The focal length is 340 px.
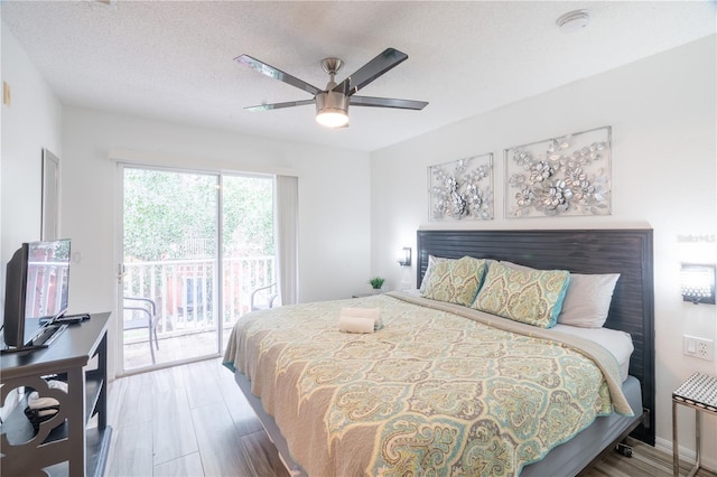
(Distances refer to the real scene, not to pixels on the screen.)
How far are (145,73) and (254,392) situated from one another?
7.66 ft

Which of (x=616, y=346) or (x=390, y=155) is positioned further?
(x=390, y=155)

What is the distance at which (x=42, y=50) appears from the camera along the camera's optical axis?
211 cm

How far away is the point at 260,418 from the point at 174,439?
2.28 feet

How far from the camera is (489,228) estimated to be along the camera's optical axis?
3219mm

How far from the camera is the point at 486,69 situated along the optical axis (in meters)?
2.38

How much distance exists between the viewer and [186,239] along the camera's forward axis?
12.3ft

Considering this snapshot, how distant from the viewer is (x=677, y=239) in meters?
2.11

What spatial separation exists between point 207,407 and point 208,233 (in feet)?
6.06

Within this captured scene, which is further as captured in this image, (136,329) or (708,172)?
(136,329)

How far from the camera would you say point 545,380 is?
5.03ft

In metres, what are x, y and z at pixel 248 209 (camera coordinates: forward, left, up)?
(4.07, 1.33, 0.34)

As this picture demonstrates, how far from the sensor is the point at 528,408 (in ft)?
4.52

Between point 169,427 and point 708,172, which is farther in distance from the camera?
point 169,427

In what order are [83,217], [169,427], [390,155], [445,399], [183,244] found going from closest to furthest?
[445,399], [169,427], [83,217], [183,244], [390,155]

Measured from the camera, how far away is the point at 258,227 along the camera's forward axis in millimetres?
4148

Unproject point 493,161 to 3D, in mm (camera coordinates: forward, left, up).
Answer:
(3180, -1273, 724)

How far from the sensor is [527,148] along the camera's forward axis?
2.92 meters

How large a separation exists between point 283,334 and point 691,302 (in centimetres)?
252

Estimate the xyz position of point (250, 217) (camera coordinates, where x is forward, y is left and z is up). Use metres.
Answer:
(4.09, 1.31, 0.25)

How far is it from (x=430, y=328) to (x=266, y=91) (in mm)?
2212

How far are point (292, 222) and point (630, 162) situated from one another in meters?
3.29

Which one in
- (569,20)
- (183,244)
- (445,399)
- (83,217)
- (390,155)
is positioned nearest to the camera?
(445,399)
